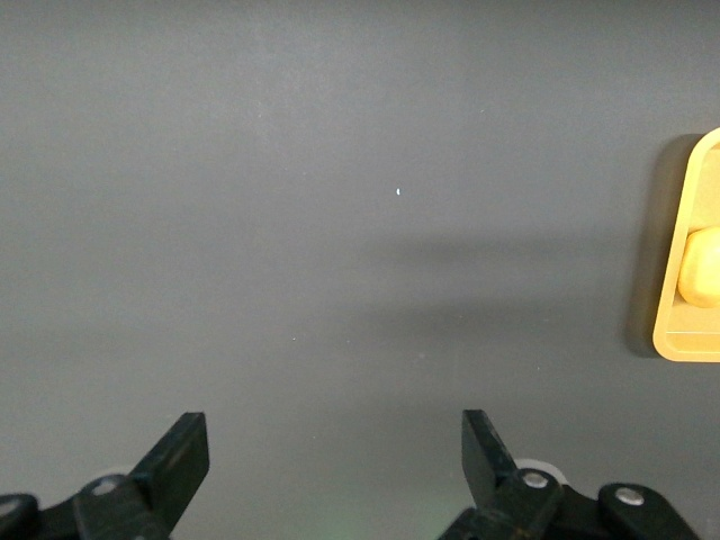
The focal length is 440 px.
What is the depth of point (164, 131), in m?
0.473
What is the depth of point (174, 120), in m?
0.470
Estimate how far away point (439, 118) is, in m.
0.462
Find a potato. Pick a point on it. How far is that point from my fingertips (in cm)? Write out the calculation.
Where the fingertips would meet: pixel (336, 439), depth ≈ 16.4 cm
Potato: pixel (700, 268), depth ≈ 46.2 cm
Forward = object depth - fingertip depth = 46.2 - 16.4 = 29.8 cm
Right of the fingertips ≈ 37.1 cm
Down from the fingertips ≈ -6.9 cm
Distance = √(forward² + right² + down²) = √(29.8² + 37.1² + (-6.9)²) = 48.1 cm
